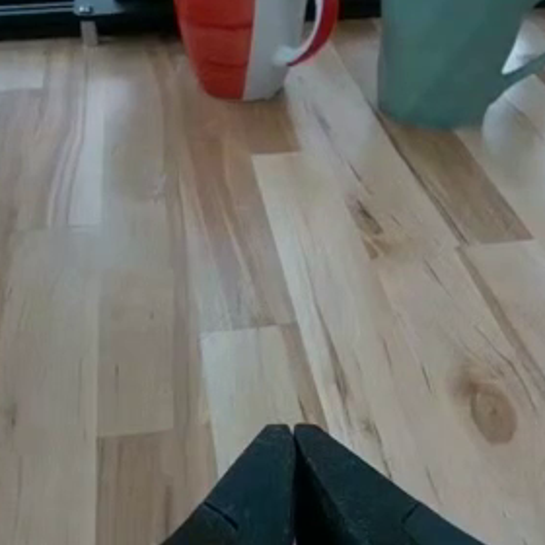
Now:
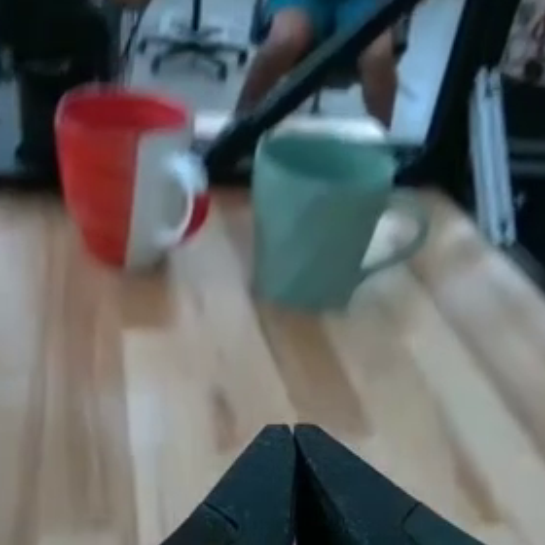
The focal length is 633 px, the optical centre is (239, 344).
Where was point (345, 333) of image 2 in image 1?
[484, 148]
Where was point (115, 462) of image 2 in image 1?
[265, 270]
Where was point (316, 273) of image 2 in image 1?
[453, 81]
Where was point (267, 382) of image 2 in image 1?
[409, 195]
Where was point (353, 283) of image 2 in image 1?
[493, 93]
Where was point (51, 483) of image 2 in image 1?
[205, 290]
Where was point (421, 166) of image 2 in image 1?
out of view
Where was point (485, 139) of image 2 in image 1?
out of view
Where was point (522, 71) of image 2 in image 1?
out of view
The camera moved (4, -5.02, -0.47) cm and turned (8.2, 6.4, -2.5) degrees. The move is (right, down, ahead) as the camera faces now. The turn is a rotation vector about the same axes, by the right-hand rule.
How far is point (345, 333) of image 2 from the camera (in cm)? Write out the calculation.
Same point in image 1: (484, 148)
Lens distortion: small
Without the rotation = (484, 148) rotated by (-8.2, -6.4, 2.5) degrees = (405, 257)
Shift in y = 257 - 333 = -76 px
Pixels from centre = 257 - 344 = -87 px
Depth = (focal length * move down - pixels from centre * move ahead) / shift = (633 * (-5.02) - (-87) * (-0.47)) / (-76) = (-3177.66 - 40.89) / (-76) = -3218.55 / (-76) = 42.3 cm
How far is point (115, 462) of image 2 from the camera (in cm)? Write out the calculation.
Same point in image 1: (265, 270)
Lens distortion: small
Without the rotation = (265, 270) rotated by (-8.2, -6.4, 2.5) degrees = (195, 361)
Shift in y = 361 - 462 = -101 px
Pixels from centre = 361 - 344 = 17 px
Depth = (focal length * move down - pixels from centre * move ahead) / shift = (633 * (-5.02) - 17 * (-0.47)) / (-101) = (-3177.66 - (-7.99)) / (-101) = -3169.67 / (-101) = 31.4 cm
